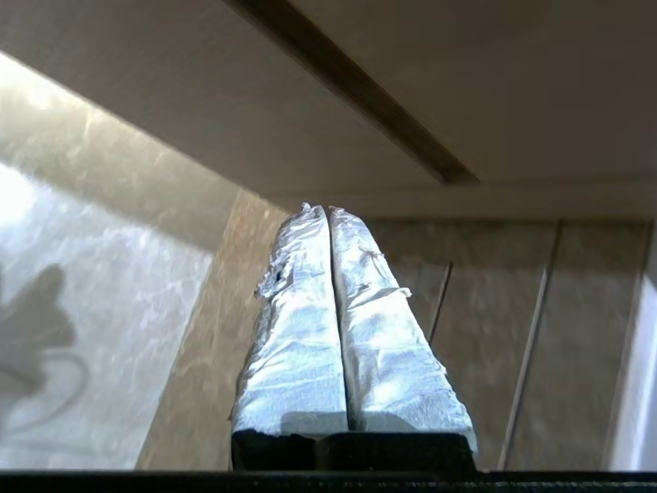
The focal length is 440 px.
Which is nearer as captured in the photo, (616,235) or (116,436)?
(616,235)

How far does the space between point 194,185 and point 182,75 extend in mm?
439

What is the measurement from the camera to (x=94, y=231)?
0.618 meters

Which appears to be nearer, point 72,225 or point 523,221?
point 523,221

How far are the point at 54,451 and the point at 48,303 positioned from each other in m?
0.217

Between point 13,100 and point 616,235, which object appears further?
point 13,100

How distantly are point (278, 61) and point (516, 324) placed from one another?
264 mm

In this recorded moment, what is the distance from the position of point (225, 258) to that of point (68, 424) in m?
0.337

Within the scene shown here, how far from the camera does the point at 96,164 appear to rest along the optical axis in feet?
2.025

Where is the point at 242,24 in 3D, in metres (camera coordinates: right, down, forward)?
(-0.045, -0.116, 0.226)

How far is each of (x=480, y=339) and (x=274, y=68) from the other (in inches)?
10.40

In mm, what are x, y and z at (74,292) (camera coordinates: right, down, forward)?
(-367, 66, 605)

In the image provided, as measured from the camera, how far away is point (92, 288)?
0.620m

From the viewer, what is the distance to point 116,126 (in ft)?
2.078

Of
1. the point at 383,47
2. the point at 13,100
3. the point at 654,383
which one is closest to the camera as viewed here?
the point at 383,47

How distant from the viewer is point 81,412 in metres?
0.620

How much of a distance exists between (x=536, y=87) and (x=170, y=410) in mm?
653

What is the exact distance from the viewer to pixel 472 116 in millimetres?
252

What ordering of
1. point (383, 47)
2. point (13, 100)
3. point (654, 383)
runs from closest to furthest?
point (383, 47) → point (654, 383) → point (13, 100)

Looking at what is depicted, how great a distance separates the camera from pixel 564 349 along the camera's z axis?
12.99 inches

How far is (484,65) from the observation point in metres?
0.211

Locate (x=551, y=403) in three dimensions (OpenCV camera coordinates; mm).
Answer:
(156, 111, 323)

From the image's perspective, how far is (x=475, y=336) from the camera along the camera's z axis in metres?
0.375
